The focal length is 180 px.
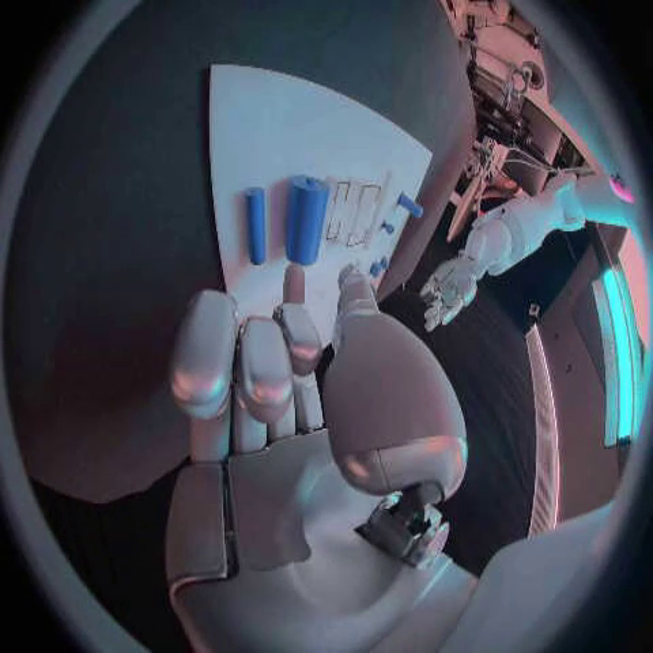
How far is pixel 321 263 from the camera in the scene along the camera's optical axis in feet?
0.746

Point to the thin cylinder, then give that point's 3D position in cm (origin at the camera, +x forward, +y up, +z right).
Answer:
[256, 225], at (12.0, 5.8, -4.8)

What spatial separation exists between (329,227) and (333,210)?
17 mm

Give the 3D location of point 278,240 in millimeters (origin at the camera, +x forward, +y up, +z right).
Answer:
(165, 66, -43)

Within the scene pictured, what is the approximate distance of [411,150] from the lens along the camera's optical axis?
217 millimetres

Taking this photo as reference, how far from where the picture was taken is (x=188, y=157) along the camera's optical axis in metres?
0.074

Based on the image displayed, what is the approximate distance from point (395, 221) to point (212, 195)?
1.023ft

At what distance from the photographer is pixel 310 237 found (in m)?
0.148

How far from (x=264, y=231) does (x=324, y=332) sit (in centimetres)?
26.6

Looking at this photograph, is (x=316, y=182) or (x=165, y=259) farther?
(x=316, y=182)

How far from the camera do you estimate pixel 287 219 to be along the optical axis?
15.0 cm

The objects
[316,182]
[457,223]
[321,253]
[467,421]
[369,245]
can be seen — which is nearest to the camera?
[316,182]

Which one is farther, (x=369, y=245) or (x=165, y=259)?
(x=369, y=245)

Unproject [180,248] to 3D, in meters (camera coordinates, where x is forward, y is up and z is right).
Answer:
(0.102, 0.044, -0.101)

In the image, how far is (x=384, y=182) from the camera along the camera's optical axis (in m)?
0.221

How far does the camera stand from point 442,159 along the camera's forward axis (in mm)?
312

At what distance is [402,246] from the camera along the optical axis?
44.3cm

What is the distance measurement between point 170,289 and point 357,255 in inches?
10.04
